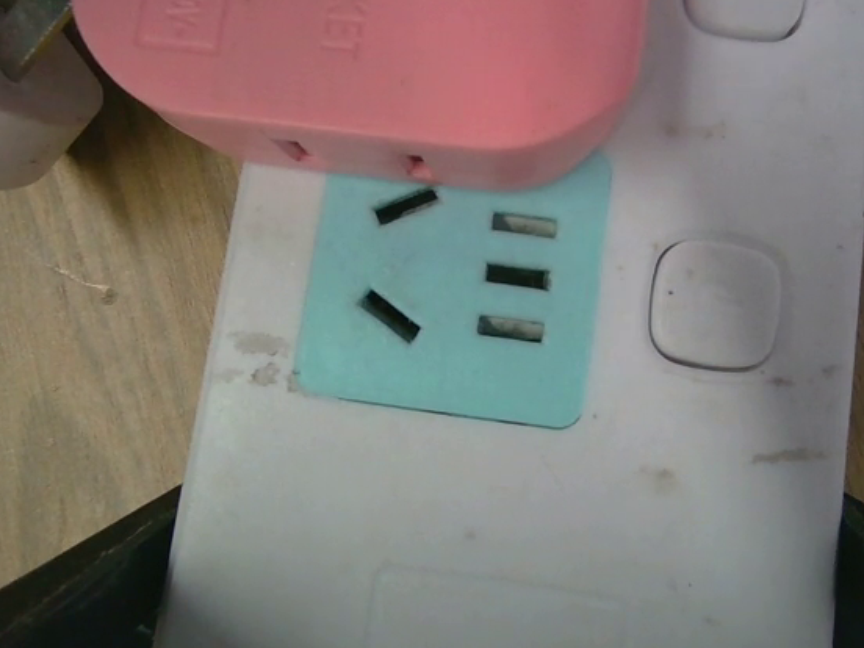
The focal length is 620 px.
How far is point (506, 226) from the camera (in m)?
0.07
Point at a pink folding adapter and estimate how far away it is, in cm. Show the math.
Location: (465, 55)
Opposite edges: (96, 56), (639, 56)
Apparent size = 639 - 96 = 543 px
Real size: about 5.1 cm
Distance from the camera = focal length * real size / apparent size = 620 * 5.1 / 543 = 5.8 cm
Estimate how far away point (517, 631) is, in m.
0.07
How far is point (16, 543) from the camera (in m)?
0.10
